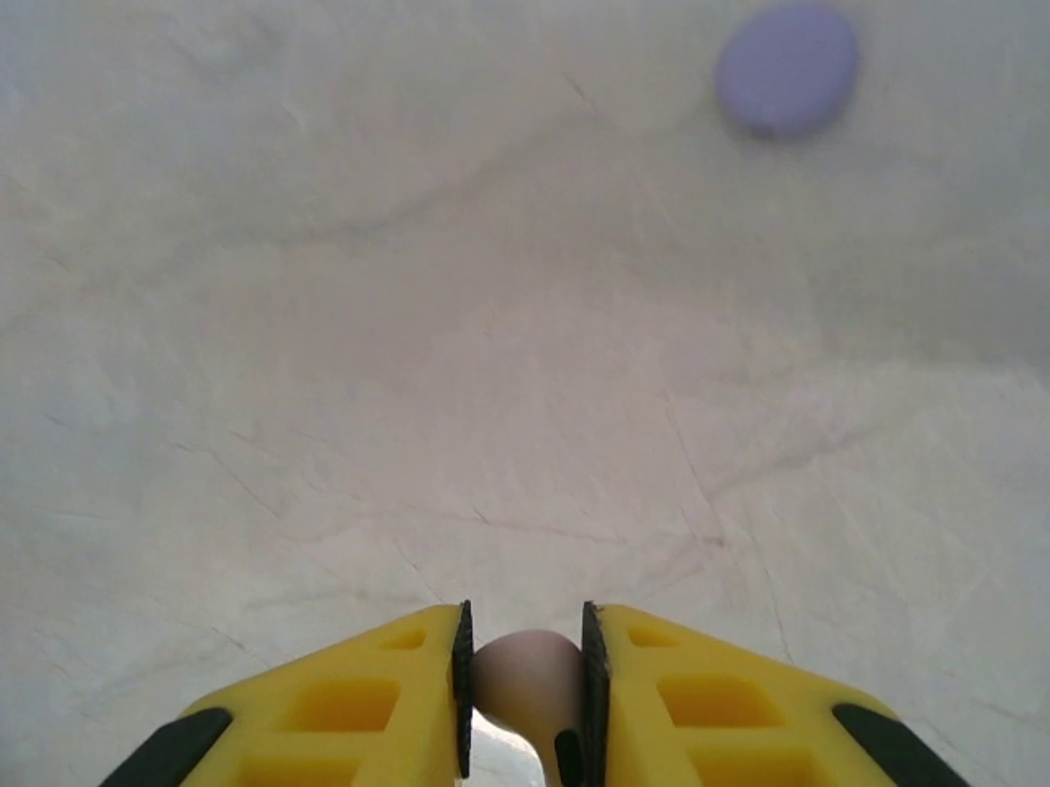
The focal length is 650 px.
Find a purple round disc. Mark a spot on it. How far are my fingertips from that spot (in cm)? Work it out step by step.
Where the fingertips would meet: pixel (527, 638), depth ≈ 9.3 cm
Purple round disc: pixel (785, 74), depth ≈ 23.5 cm
Forward = object depth - fingertip depth = 23.5 - 9.3 = 14.2 cm
Right of the fingertips ≈ 9.7 cm
Down from the fingertips ≈ -15.3 cm
Distance = √(forward² + right² + down²) = √(14.2² + 9.7² + (-15.3)²) = 23.0 cm
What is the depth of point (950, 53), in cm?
22.9
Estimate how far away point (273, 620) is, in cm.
31.1
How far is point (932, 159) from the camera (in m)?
0.227
